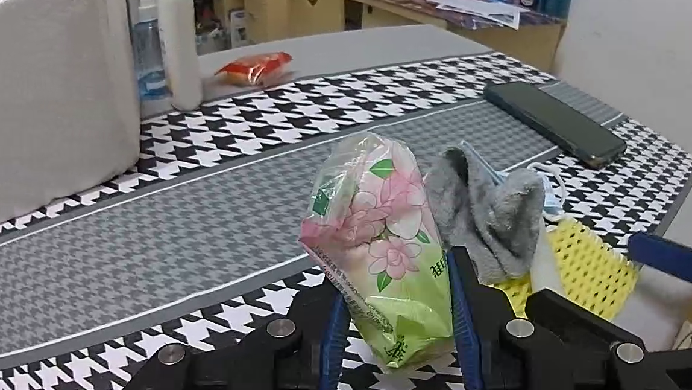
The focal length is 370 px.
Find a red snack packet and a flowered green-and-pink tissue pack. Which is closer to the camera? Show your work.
Red snack packet: pixel (260, 69), depth ≈ 37.6 cm
Flowered green-and-pink tissue pack: pixel (371, 232), depth ≈ 10.2 cm
Comparison: 10.2 < 37.6
Answer: flowered green-and-pink tissue pack
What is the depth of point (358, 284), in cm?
10.1
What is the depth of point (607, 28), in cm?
98.5
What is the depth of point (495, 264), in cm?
18.5
